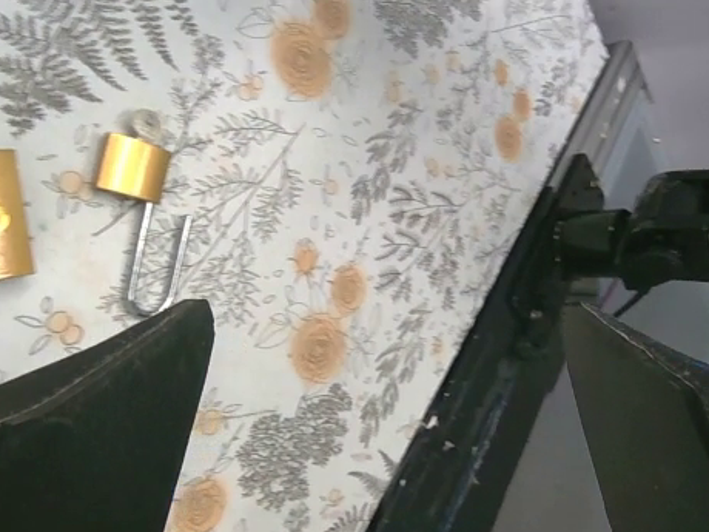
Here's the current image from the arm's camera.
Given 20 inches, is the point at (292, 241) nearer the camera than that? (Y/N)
Y
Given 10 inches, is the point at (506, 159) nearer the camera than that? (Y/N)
N
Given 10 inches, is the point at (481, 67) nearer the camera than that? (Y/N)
N
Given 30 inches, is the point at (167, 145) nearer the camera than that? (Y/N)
Y
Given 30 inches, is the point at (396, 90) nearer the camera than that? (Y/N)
Y
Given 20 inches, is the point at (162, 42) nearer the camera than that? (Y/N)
Y
